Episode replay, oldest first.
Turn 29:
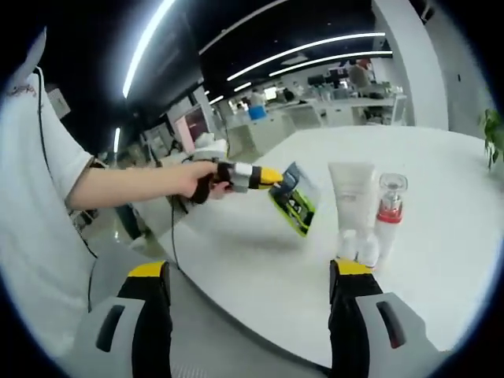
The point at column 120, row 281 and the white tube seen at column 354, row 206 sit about 36.7cm from each other.
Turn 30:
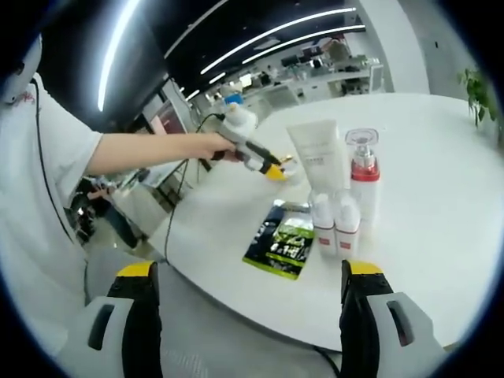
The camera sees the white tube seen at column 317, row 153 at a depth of 18.0cm.
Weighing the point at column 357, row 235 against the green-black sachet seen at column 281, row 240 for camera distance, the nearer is the point at column 357, row 235.
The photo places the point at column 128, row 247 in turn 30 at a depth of 202.2cm.
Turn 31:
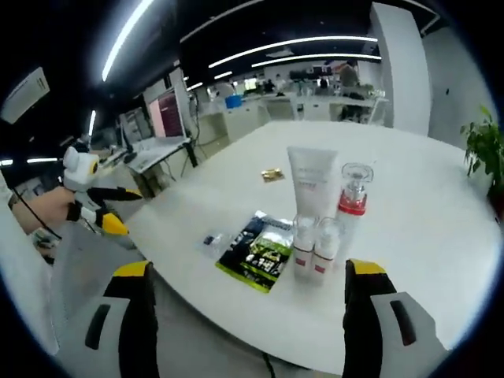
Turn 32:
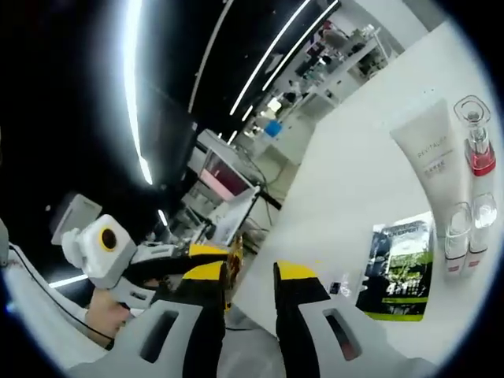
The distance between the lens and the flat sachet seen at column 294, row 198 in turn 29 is 30.8cm.
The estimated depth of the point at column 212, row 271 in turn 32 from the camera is 9.1cm.
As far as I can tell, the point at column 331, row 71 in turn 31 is 342.6cm from the camera.
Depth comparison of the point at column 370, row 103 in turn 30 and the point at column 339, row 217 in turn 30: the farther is the point at column 370, row 103 in turn 30.
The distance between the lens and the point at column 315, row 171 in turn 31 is 18.4cm.
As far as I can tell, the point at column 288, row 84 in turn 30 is 162.9cm from the camera.
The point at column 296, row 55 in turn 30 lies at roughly 348.0cm from the camera.
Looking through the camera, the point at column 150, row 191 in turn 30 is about 169.8cm away.
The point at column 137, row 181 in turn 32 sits 299.0cm from the camera.
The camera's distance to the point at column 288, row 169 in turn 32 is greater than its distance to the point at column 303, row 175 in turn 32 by 281.1cm.
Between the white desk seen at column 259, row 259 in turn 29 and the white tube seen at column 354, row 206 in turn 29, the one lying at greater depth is the white desk.
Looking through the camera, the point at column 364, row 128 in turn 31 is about 76.3cm away.
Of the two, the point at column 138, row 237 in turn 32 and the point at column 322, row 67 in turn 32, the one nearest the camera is the point at column 322, row 67 in turn 32.
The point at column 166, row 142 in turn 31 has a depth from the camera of 73.1cm.
